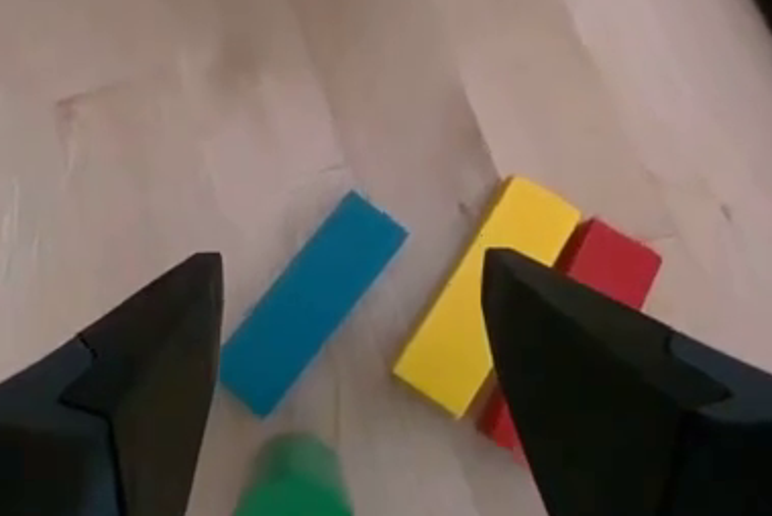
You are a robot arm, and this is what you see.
> Which side edge of the image is the yellow block near (445, 362) not nearer to than the small blue block near (296, 317), left or right?
[A] left
[B] right
[A]
> If the green cylinder near (296, 496) started tipping sideways toward the yellow block near (445, 362), which side of the green cylinder near (296, 496), left or right as the camera sees it, would need a brace?
[A] left
[B] right
[B]
> Counting pixel rows from the top of the image, which of the small blue block near (296, 317) or the green cylinder near (296, 496) has the lower row index?
[A] the small blue block
[B] the green cylinder
[A]
> If this photo were flipped upside down, would the small blue block near (296, 317) appear below the green cylinder near (296, 496)?
[A] yes
[B] no
[A]
